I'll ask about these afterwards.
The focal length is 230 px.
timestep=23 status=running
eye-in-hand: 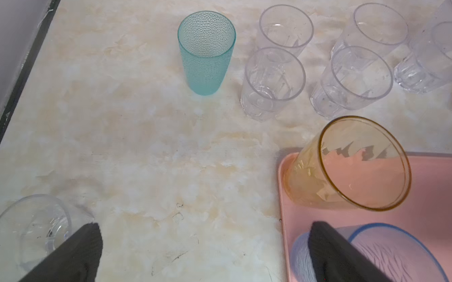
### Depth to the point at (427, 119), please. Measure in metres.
0.426 meters

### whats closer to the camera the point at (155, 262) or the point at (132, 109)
The point at (155, 262)

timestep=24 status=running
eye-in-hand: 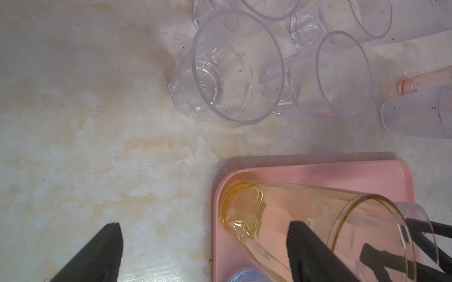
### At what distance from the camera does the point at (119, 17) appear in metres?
0.201 meters

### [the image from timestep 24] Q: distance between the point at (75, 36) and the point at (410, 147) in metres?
0.566 meters

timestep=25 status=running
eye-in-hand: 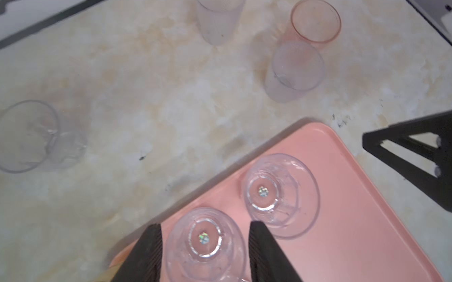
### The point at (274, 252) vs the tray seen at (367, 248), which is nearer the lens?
The point at (274, 252)

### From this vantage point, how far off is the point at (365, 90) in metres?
0.405 meters

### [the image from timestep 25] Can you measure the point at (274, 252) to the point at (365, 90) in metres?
0.409 meters

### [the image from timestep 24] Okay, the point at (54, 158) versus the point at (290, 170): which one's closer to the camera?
The point at (54, 158)

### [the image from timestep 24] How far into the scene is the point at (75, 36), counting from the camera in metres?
0.183 meters

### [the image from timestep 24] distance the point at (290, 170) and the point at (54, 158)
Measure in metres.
0.261 meters

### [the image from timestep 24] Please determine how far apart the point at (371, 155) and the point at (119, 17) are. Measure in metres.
0.419 meters

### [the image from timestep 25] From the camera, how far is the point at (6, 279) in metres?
0.301 meters

